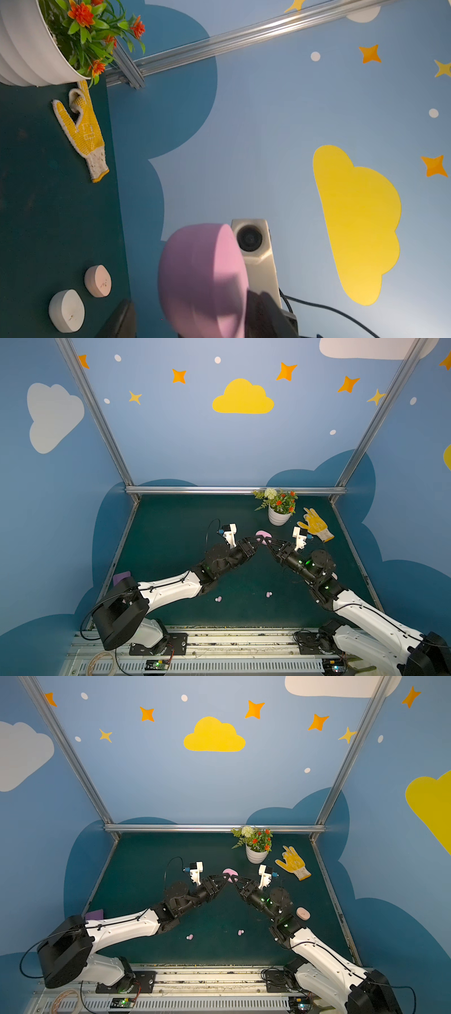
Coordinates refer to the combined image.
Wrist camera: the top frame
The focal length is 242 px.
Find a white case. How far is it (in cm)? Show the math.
Pixel: (67, 311)
Edge pixels: (58, 292), (75, 331)
Span in the image = √((75 − 58)² + (331 − 292)²) = 43 px
Real span ≈ 5.8 cm
Depth = focal length × real span ÷ span in the image = 242 × 5.8 ÷ 43 = 32.6 cm
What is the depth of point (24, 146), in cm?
35.9
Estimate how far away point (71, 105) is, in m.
0.486
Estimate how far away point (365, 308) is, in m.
0.556
